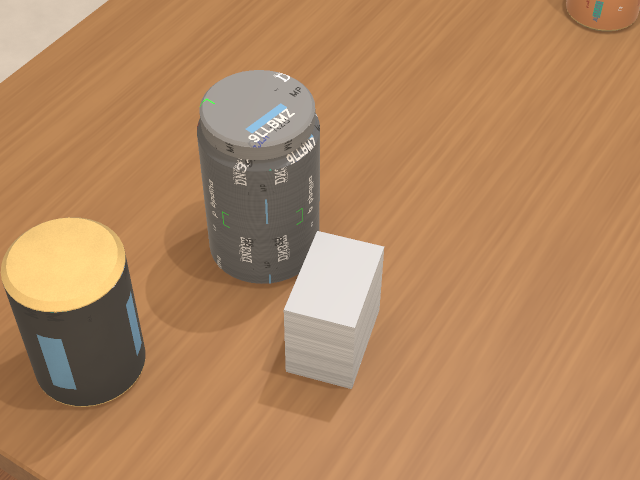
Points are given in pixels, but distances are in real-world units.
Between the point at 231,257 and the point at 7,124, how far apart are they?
260mm

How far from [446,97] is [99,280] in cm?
39.3

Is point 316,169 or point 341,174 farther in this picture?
point 341,174

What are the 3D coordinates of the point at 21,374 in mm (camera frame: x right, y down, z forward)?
(-201, 90, 703)

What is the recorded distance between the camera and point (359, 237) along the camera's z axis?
0.786 m

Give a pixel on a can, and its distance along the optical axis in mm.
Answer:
(75,310), 609 mm

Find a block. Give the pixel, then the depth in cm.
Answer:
(333, 309), 65.5 cm

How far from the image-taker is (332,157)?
0.843m

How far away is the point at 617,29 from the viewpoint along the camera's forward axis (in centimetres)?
94.9

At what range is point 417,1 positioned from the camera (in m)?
0.983

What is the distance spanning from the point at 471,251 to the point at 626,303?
0.382 feet

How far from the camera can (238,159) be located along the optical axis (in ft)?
2.182

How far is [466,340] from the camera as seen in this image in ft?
2.375

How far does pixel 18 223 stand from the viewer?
794 millimetres

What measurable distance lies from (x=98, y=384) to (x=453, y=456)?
23.0 centimetres

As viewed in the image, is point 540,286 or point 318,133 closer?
point 318,133

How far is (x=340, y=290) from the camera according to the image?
665mm

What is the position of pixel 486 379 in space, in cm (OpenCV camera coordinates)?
(11.2, 9.4, 70.3)

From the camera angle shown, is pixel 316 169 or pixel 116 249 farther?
pixel 316 169
